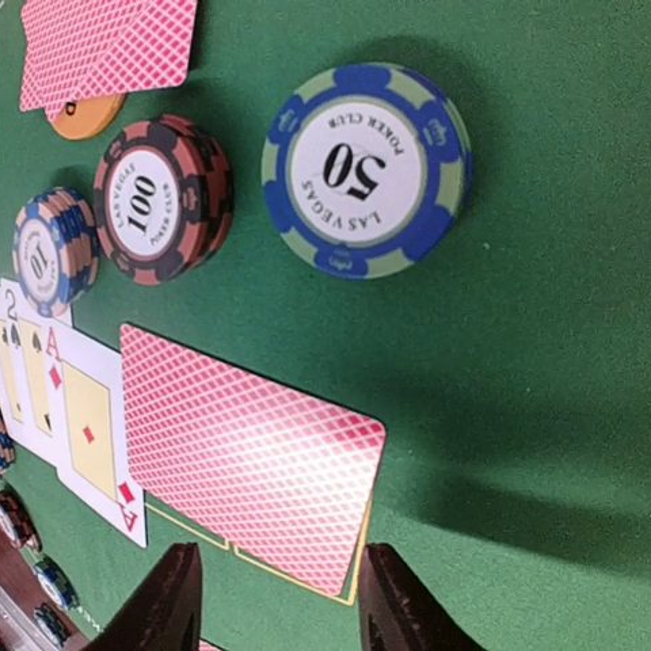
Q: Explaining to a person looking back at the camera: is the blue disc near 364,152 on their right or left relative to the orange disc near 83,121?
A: left
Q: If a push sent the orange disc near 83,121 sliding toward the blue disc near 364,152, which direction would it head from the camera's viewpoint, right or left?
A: right
